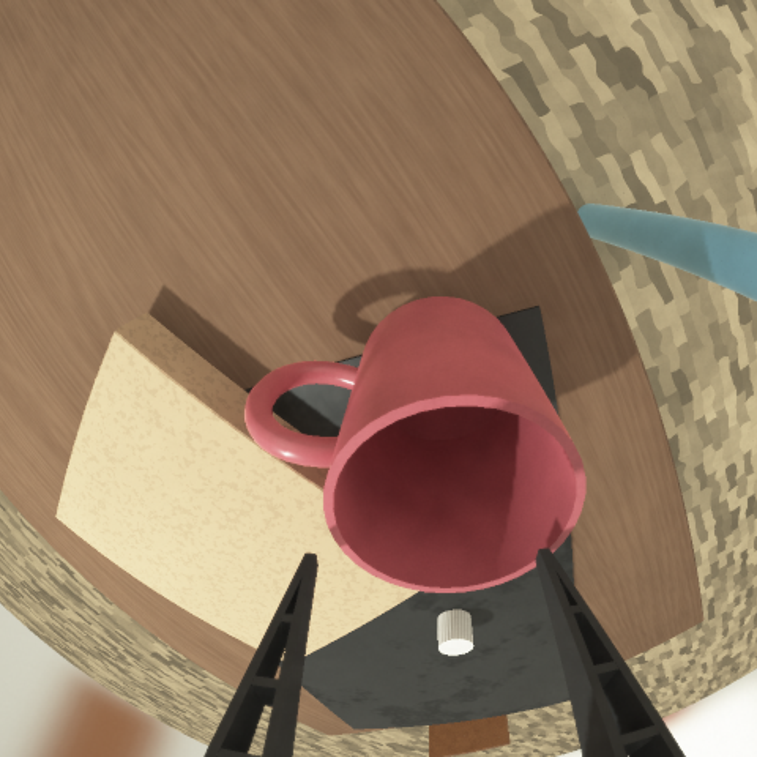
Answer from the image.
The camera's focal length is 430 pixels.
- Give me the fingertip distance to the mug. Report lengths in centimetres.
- 8.0 centimetres
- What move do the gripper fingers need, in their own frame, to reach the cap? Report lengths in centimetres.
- 3.2 centimetres right; 17.8 centimetres down; 8.0 centimetres forward
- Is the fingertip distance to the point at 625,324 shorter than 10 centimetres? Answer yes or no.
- no
